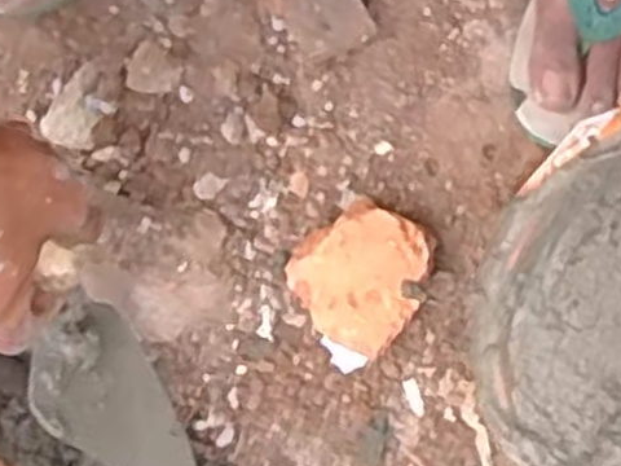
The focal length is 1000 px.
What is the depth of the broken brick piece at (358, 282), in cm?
62.6
